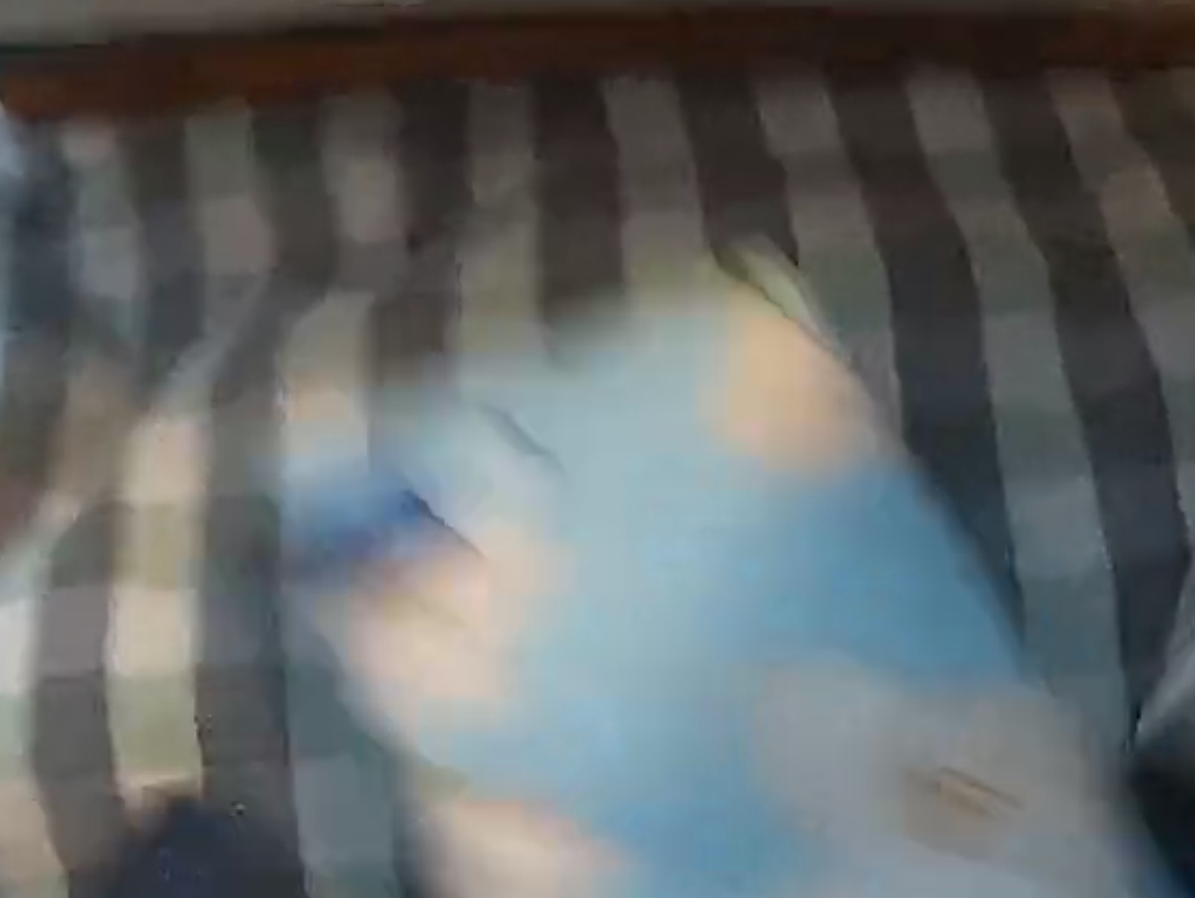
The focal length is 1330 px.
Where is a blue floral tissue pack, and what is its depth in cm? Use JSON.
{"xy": [771, 864], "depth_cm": 9.7}
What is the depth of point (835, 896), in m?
0.095
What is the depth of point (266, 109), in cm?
16.0
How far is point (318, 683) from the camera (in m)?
0.125
